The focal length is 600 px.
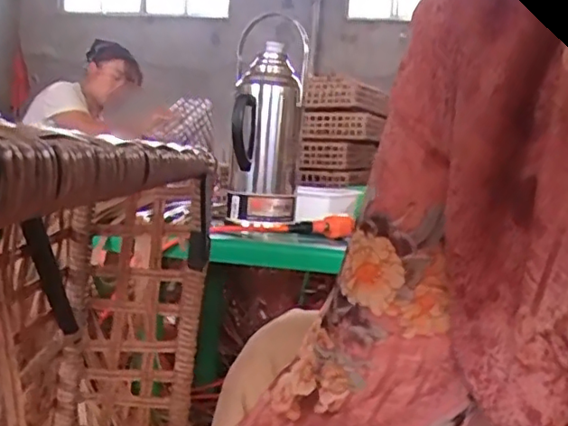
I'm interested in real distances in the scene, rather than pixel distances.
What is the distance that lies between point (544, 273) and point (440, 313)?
0.066 metres

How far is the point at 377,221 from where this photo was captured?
0.930 ft

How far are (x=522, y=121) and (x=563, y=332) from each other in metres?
0.077

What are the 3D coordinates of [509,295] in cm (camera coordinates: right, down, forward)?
(9.1, 3.3, 24.3)

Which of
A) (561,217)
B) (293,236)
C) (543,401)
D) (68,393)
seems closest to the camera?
(561,217)

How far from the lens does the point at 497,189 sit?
22.9 cm

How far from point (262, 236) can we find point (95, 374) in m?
0.652

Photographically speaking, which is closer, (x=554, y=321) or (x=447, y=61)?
(x=554, y=321)

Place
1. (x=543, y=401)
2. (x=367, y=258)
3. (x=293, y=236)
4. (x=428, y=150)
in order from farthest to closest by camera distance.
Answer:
(x=293, y=236) → (x=367, y=258) → (x=428, y=150) → (x=543, y=401)

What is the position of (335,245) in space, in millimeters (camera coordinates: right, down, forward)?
(101, 63, 1183)

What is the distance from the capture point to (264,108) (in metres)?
1.301

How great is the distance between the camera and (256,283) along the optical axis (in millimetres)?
1768

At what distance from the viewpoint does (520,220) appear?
234 mm

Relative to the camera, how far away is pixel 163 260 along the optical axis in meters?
0.627

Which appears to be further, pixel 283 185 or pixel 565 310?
pixel 283 185

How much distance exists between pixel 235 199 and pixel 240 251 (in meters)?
0.226

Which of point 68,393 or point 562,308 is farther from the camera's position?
point 68,393

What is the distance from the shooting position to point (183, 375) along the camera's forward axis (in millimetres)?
620

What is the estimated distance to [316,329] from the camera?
1.036 feet

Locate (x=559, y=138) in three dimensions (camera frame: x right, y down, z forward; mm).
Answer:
(94, -25, 205)

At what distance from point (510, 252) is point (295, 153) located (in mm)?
1117

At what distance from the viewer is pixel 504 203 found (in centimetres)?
23.3

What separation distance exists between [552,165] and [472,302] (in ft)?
0.220
